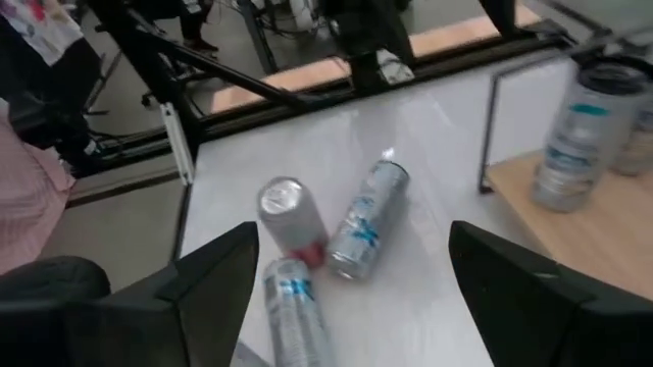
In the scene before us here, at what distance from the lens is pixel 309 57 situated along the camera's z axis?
2.14 metres

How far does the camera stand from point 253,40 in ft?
5.93

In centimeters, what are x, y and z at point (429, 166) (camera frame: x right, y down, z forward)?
(15.6, -2.6, 50.9)

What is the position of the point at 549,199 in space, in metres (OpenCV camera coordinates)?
(0.243, 0.017, 0.361)

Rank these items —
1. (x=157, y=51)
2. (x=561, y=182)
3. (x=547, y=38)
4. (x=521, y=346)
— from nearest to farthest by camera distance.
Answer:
(x=521, y=346) < (x=561, y=182) < (x=157, y=51) < (x=547, y=38)

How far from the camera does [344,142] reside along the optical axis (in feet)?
1.94

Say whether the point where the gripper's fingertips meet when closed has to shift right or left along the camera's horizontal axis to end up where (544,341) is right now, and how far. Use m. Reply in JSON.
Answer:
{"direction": "right", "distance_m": 0.036}

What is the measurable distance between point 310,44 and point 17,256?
2100 mm

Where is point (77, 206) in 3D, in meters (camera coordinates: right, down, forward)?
(-1.514, 0.137, 2.004)

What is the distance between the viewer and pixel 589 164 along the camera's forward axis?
307 mm

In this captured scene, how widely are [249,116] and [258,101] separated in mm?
41

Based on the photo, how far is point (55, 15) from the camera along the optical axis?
116.69 inches

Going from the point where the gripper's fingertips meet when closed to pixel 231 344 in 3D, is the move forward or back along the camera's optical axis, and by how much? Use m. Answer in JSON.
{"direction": "back", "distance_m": 0.028}

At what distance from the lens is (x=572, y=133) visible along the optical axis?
293mm

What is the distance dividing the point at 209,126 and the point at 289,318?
0.48m

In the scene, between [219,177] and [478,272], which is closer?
[478,272]

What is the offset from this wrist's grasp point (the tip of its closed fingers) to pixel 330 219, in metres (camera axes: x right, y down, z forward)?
(-0.006, 0.034, 0.380)

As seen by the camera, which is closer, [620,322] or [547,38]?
[620,322]

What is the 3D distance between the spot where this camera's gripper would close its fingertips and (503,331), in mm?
47

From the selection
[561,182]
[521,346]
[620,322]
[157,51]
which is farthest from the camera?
[157,51]

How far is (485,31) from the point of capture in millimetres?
717

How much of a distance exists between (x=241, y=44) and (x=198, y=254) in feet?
9.28

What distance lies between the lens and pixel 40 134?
2.088ft

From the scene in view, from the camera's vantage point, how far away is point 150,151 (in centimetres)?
69.2

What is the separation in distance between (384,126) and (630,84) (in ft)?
1.19

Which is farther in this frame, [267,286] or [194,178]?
[194,178]

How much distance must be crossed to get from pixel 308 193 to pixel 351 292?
137mm
